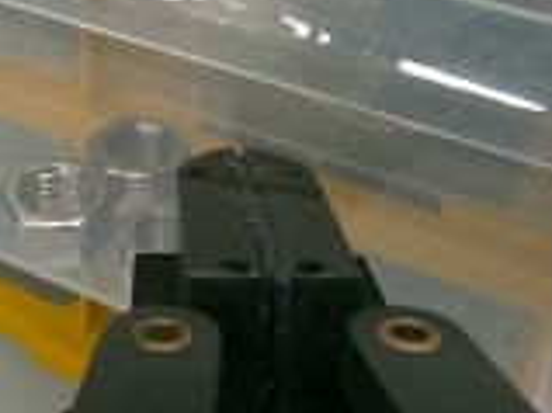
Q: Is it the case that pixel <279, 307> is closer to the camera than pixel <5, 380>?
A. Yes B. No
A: A
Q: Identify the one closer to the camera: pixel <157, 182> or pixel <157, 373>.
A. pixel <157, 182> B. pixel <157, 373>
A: B
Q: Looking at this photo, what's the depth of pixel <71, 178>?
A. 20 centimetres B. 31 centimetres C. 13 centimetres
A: C
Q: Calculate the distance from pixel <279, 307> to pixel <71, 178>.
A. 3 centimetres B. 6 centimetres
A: B
